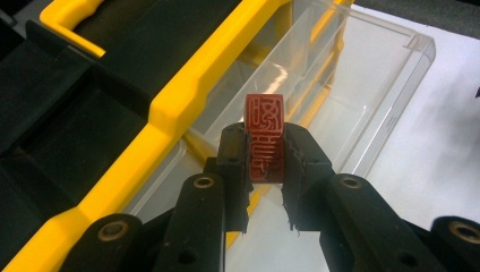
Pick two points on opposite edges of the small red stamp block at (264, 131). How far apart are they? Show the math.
Physical span ≈ 3.8 cm
Opposite edges: (264, 94), (264, 181)
Span in pixels = 181 − 94 = 87 px
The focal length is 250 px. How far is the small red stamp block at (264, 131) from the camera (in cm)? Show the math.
Distance from the camera = focal length × physical span / span in pixels = 250 × 3.8 / 87 = 10.9 cm
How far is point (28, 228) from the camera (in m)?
0.103
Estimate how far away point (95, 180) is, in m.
0.116
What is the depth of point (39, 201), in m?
0.109
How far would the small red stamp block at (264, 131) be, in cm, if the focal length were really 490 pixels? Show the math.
Distance from the camera = focal length × physical span / span in pixels = 490 × 3.8 / 87 = 21.4 cm
